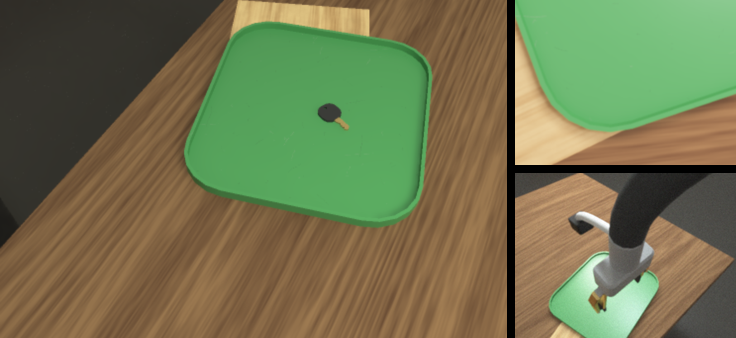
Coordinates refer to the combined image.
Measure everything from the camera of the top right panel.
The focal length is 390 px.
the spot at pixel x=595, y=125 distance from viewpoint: 0.347 m
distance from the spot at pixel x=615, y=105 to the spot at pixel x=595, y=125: 0.026 m
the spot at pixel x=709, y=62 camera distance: 0.349 m
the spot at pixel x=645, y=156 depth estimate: 0.368 m
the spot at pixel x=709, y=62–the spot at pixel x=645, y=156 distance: 0.105 m
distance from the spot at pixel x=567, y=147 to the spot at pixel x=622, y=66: 0.089 m
